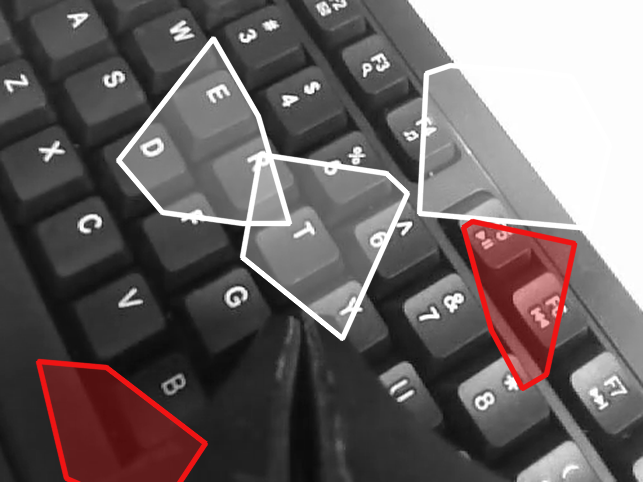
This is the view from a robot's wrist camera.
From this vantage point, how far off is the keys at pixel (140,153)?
137 mm.
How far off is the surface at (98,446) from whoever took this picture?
120 mm.
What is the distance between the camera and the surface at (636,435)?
131 mm.
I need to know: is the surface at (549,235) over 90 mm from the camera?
Yes.
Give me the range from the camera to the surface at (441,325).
132 mm.
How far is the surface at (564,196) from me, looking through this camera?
170 mm.
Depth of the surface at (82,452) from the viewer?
120 mm.
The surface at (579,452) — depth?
128 mm.
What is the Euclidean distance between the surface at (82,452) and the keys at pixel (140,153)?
61 mm.
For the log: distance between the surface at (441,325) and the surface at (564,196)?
61 mm.
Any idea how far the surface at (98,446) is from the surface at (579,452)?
92 mm.
